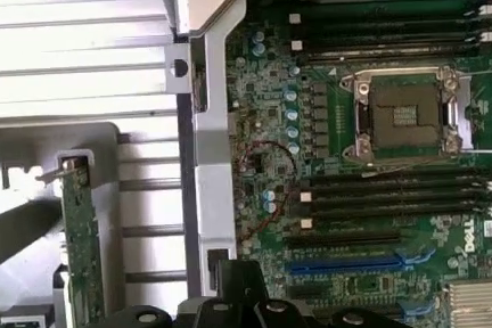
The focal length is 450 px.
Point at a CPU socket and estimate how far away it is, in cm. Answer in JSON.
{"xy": [406, 107], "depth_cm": 35.6}
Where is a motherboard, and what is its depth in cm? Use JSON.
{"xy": [399, 129], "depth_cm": 35.6}
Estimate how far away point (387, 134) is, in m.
0.356
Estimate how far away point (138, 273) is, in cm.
38.0
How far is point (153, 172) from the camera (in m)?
0.377
